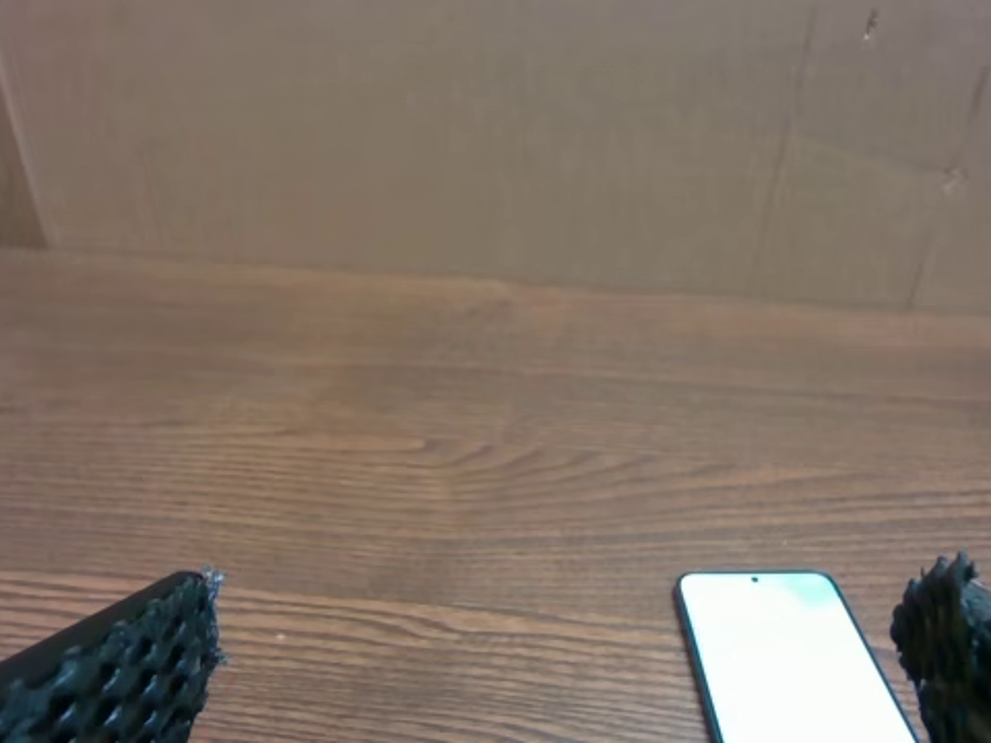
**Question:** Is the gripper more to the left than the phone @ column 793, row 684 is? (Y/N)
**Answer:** Y

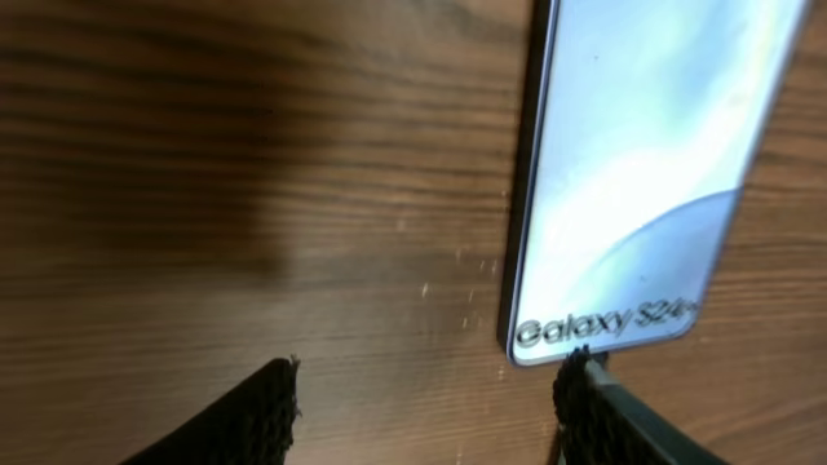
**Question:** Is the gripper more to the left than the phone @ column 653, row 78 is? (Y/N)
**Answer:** Y

